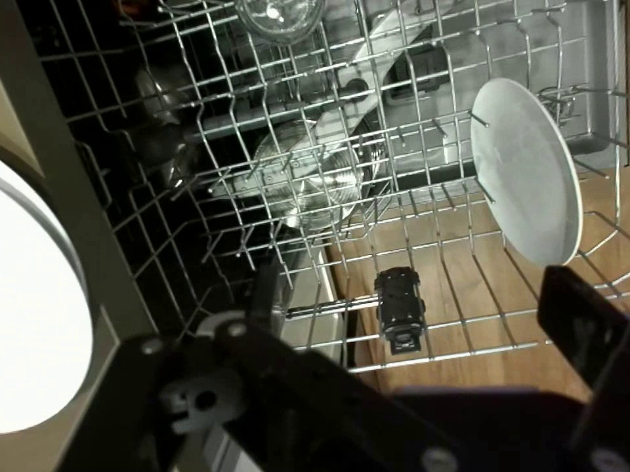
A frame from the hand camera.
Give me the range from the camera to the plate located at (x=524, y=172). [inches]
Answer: 19.3 inches
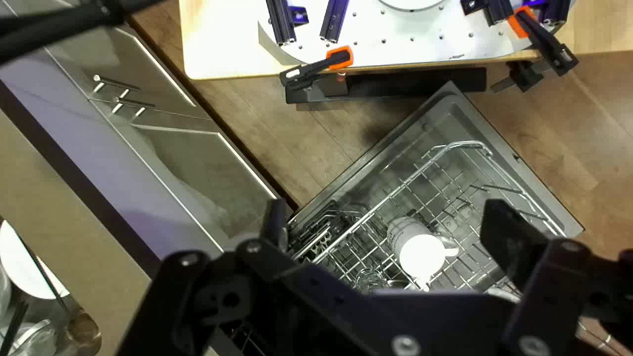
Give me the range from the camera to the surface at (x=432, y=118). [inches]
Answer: 44.8 inches
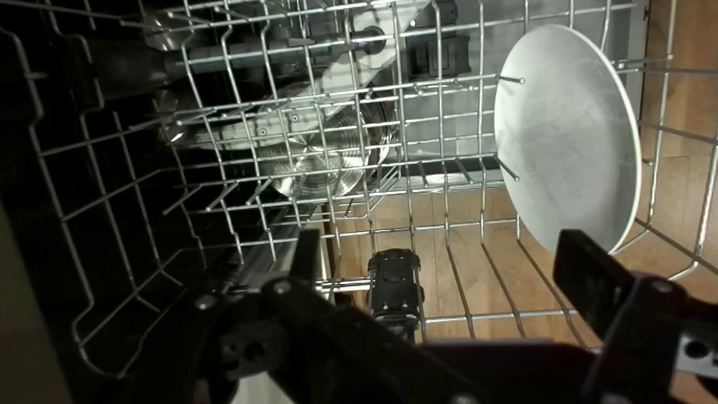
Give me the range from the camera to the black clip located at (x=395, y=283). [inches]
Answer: 17.7 inches
